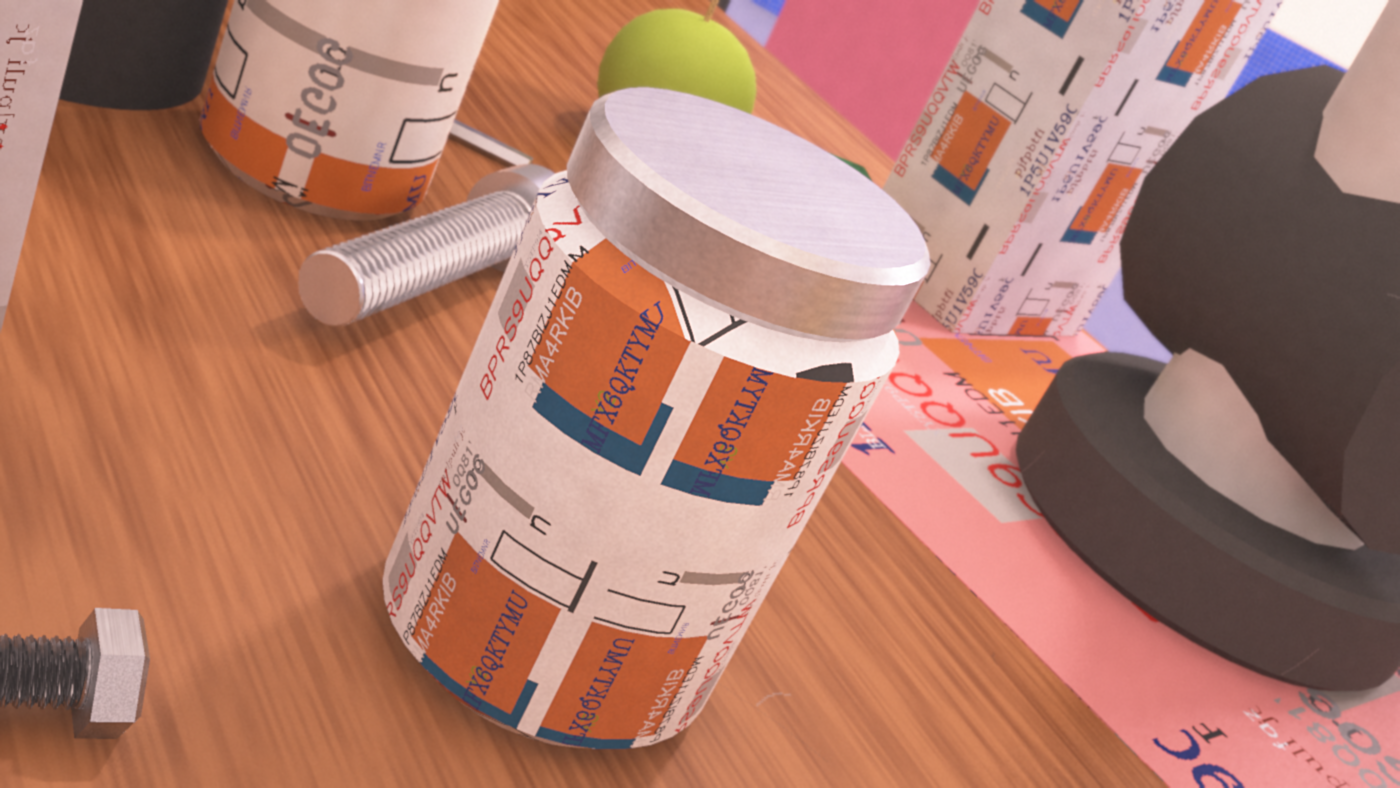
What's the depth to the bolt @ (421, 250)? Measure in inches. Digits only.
15.7
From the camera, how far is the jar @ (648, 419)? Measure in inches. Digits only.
10.0
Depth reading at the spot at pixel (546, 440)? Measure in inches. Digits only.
10.3
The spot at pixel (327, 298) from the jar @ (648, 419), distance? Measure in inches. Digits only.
5.9
